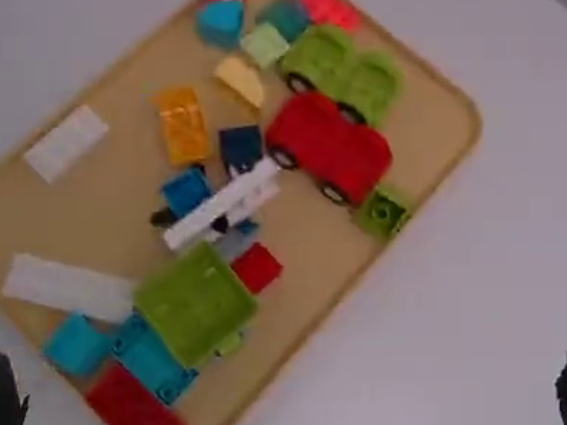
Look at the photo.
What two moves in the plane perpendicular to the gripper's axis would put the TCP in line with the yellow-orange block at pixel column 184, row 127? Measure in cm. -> 8.2 centimetres to the left / 8.3 centimetres down
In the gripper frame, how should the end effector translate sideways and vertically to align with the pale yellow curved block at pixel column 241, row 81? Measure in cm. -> 3.8 centimetres to the left / 5.4 centimetres down
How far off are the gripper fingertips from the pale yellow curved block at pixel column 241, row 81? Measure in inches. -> 14.6 inches
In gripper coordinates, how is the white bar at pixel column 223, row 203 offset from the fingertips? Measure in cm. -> 4.8 centimetres to the left / 11.9 centimetres down / 28.3 centimetres forward
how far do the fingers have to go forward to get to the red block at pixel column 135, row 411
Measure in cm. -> 19.6 centimetres
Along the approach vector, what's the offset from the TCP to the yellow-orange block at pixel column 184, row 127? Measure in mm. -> 341 millimetres
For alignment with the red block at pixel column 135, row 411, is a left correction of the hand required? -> Yes
